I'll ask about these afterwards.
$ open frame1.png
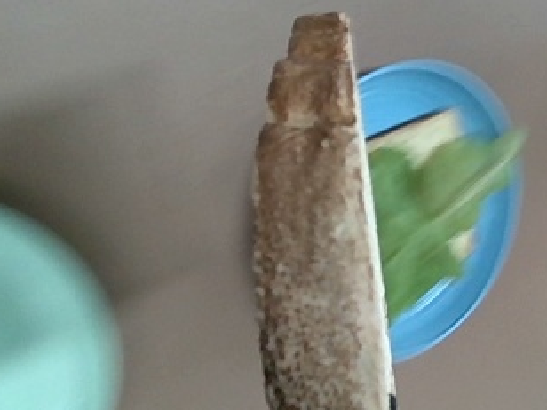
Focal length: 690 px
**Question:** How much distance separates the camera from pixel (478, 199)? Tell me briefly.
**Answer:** About 452 millimeters from the camera.

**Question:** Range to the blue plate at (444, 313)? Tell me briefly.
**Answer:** 487 millimeters or so.

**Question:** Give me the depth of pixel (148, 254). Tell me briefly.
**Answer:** 395 millimeters from the camera.

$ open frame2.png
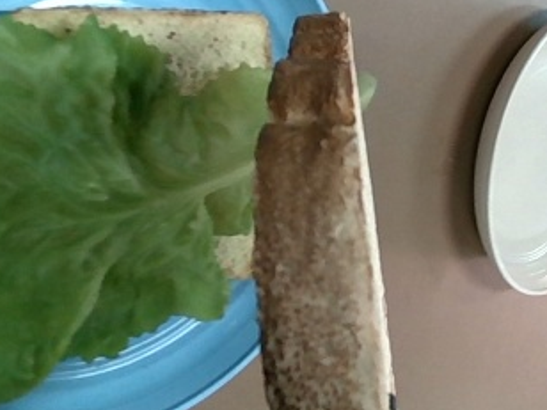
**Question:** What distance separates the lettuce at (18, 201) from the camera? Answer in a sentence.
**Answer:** The lettuce at (18, 201) sits about 216 millimeters away.

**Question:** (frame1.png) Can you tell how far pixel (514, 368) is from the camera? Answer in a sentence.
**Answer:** That's 569 millimeters.

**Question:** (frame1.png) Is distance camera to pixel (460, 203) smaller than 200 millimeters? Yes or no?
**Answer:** No.

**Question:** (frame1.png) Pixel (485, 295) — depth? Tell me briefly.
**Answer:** Approximately 536 millimeters.

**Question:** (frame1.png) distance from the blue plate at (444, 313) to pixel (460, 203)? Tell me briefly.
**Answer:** Best guess: 92 millimeters.

